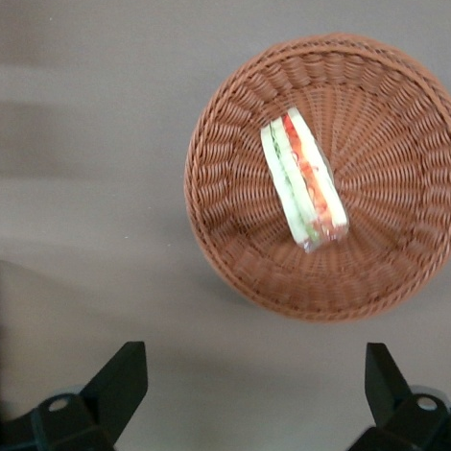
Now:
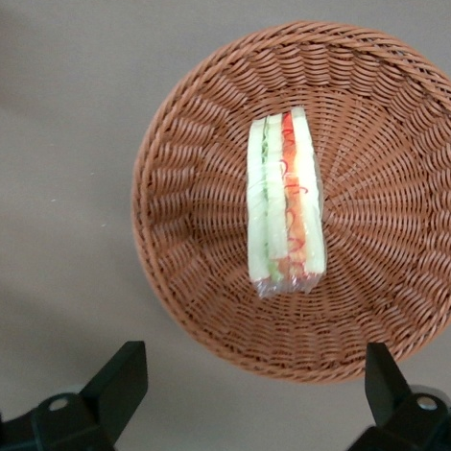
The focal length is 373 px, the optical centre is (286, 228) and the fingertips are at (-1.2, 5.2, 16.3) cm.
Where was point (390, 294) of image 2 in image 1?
[407, 231]
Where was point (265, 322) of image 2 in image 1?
[316, 283]
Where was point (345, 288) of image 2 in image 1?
[371, 237]
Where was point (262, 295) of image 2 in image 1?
[309, 251]
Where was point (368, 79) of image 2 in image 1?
[339, 69]
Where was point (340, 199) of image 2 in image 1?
[345, 168]
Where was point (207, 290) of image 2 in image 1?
[263, 270]
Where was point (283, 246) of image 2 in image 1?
[313, 212]
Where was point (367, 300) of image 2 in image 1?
[390, 242]
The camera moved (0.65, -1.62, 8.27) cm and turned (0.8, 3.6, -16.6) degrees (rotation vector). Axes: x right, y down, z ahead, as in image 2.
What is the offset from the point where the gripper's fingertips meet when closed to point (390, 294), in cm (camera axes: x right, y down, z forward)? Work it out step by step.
Same point in image 1: (407, 231)
Lens distortion: small
With the camera's turn undone = (407, 231) rotated by (-0.8, -3.6, 16.6) degrees = (375, 267)
Shift in y = 267 - 294 = -27 px
Pixels from centre = 267 - 228 = 39 px
Depth = (focal length × move down - pixels from centre × move ahead) / shift = (373 × (-1.62) - 39 × 8.27) / (-27) = (-604.26 - 322.53) / (-27) = -926.79 / (-27) = 34.3 cm
Right of the camera = (x - centre x) × depth / focal length = (390 - 286) × 34.3 / 373 = 9.6 cm
Down from the camera = (y - centre y) × depth / focal length = (294 - 228) × 34.3 / 373 = 6.1 cm
Offset = (right, down, depth) - fingertips = (9.6, 6.1, 34.3) - (-1.2, 5.2, 16.3) = (10.8, 0.9, 18.0) cm
Would the fingertips close on that exact spot? no
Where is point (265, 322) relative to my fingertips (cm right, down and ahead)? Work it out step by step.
Same point in image 1: (316, 283)
Lens distortion: small
With the camera's turn undone = (316, 283) rotated by (-0.8, -3.6, 16.6) degrees = (275, 291)
Shift in y = 291 - 322 = -31 px
Pixels from centre = 291 - 228 = 63 px
Depth = (focal length × move down - pixels from centre × move ahead) / shift = (373 × (-1.62) - 63 × 8.27) / (-31) = (-604.26 - 521.01) / (-31) = -1125.27 / (-31) = 36.3 cm
Right of the camera = (x - centre x) × depth / focal length = (265 - 286) × 36.3 / 373 = -2.0 cm
Down from the camera = (y - centre y) × depth / focal length = (322 - 228) × 36.3 / 373 = 9.1 cm
Offset = (right, down, depth) - fingertips = (-2.0, 9.1, 36.3) - (-1.2, 5.2, 16.3) = (-0.8, 3.9, 20.0) cm
Would the fingertips close on that exact spot? no
